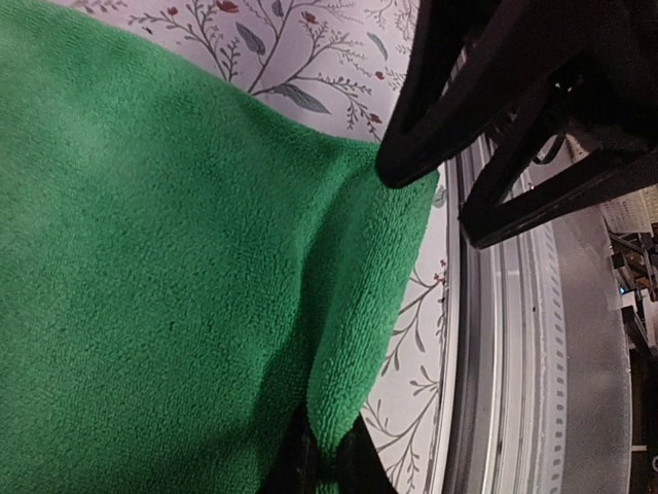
what's the real distance the point at (302, 419) to the point at (494, 332)
Answer:
0.146 m
How far does the camera sit from the point at (302, 419)?
Answer:
0.082 m
Which object has the greater depth, the point at (219, 338) or the point at (410, 348)?
Answer:
the point at (410, 348)
The point at (428, 321) nearer to the lens than the point at (494, 332)? Reply YES or NO.
Answer:
YES
depth from camera for the point at (174, 323)
Answer:
0.082 m
please estimate depth for the point at (275, 308)
Answer:
0.100 m
